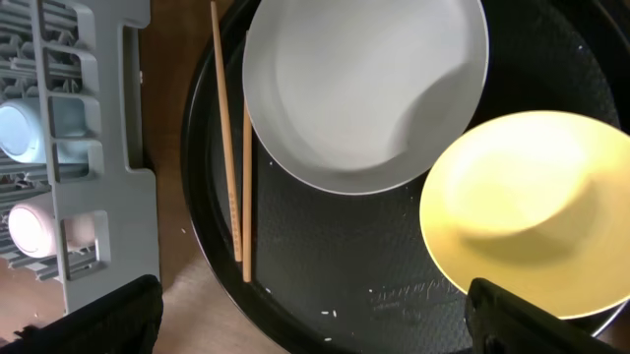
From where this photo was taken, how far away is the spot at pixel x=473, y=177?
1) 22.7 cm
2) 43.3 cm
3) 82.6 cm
1)

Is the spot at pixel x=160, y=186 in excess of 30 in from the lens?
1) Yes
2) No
2)

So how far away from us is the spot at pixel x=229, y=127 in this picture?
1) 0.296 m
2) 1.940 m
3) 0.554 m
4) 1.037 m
1)

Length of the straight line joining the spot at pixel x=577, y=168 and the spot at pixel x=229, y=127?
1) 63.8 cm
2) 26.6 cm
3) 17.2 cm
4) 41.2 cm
2)

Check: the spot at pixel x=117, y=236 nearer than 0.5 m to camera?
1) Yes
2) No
1)

